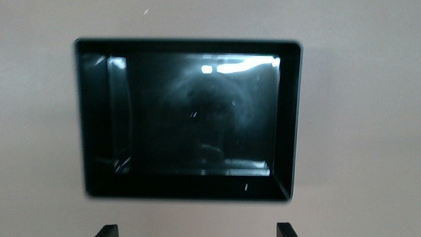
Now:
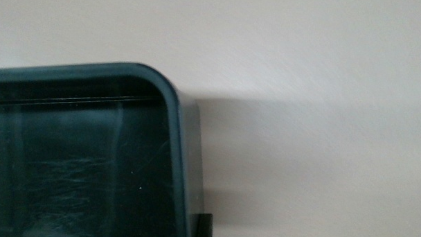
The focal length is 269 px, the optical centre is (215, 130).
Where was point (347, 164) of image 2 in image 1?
[331, 67]
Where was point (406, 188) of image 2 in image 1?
[360, 76]
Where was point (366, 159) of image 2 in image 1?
[340, 64]
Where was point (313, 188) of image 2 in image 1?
[316, 80]
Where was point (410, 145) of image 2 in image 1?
[359, 55]
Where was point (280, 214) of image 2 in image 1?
[302, 94]
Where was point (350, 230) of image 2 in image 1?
[335, 99]
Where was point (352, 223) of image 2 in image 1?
[336, 96]
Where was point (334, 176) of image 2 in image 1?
[325, 74]
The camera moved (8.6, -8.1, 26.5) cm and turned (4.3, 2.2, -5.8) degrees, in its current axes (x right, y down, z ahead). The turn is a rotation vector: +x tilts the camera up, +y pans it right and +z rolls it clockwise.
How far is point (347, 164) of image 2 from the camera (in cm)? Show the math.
In image 1: (331, 67)
Lens distortion: small
Corrected for the turn = (331, 67) rotated by (-4.3, -2.2, 5.8) degrees = (322, 100)
Parallax in y = 100 − 164 = -64 px
Pixels from centre = 100 − 130 = -30 px
Depth = (focal length × move down − pixels from centre × move ahead) ÷ parallax = (269 × (-8.1) − (-30) × 26.5) ÷ (-64) = (-2178.9 − (-795)) ÷ (-64) = -1383.9 ÷ (-64) = 21.6 cm
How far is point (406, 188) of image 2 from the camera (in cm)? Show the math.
In image 1: (360, 76)
Lens distortion: small
Corrected for the turn = (360, 76) rotated by (-4.3, -2.2, 5.8) degrees = (349, 111)
Parallax in y = 111 − 188 = -77 px
Pixels from centre = 111 − 130 = -19 px
Depth = (focal length × move down − pixels from centre × move ahead) ÷ parallax = (269 × (-8.1) − (-19) × 26.5) ÷ (-77) = (-2178.9 − (-503.5)) ÷ (-77) = -1675.4 ÷ (-77) = 21.8 cm
